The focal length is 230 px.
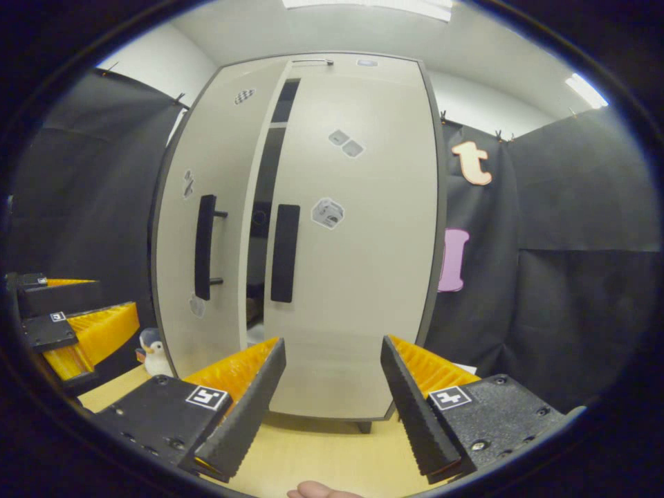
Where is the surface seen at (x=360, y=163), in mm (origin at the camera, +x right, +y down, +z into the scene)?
(40, -139, 296)

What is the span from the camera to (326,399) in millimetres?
326

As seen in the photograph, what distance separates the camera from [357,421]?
333 millimetres

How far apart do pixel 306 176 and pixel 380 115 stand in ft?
0.565

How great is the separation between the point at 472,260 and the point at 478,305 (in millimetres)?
264

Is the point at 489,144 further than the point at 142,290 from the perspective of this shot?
Yes

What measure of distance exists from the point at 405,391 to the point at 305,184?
0.286 metres

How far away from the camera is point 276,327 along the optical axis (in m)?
0.306

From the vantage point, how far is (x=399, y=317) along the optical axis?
31.2 cm

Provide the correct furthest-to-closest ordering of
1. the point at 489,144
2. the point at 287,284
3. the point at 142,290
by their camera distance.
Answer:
the point at 489,144 > the point at 142,290 > the point at 287,284

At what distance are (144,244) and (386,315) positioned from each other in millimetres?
822

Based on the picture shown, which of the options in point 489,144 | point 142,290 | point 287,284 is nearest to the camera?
point 287,284

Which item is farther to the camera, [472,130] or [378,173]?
[472,130]

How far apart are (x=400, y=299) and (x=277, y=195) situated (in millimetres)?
245

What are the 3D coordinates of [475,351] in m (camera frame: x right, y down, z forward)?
(0.783, 0.625, 0.890)

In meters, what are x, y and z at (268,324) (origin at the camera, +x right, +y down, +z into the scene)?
(-0.094, 0.126, 0.303)

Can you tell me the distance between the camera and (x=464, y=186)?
901 millimetres

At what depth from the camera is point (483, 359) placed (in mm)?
875

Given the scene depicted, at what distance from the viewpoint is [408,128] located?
0.296 meters

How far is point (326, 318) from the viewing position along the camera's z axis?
1.012 feet

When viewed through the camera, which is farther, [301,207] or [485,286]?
[485,286]

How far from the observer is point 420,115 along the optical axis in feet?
0.969

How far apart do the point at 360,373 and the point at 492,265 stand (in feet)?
3.081
